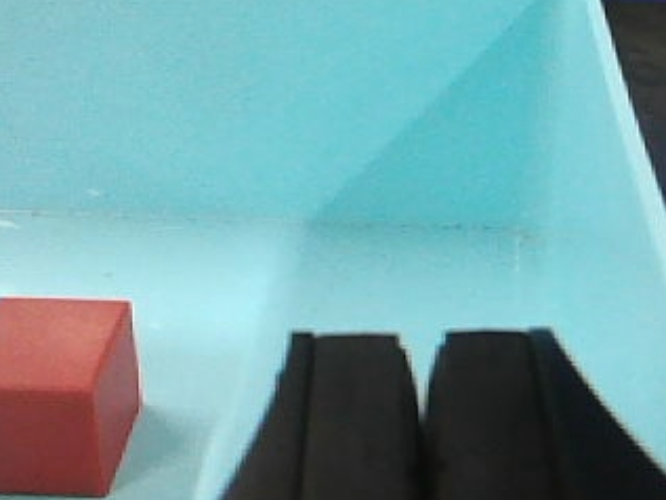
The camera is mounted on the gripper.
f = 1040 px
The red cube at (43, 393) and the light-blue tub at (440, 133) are 161 millimetres apart.
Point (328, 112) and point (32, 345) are 133 millimetres apart.
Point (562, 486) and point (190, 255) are 281 millimetres apart.
